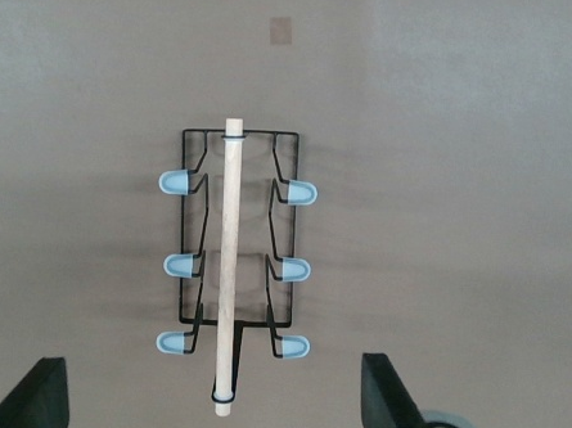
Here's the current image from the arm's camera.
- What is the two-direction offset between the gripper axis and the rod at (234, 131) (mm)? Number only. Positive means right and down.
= -1, -77
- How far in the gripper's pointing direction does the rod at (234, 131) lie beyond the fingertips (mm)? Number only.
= 240
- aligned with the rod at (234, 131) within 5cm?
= nope
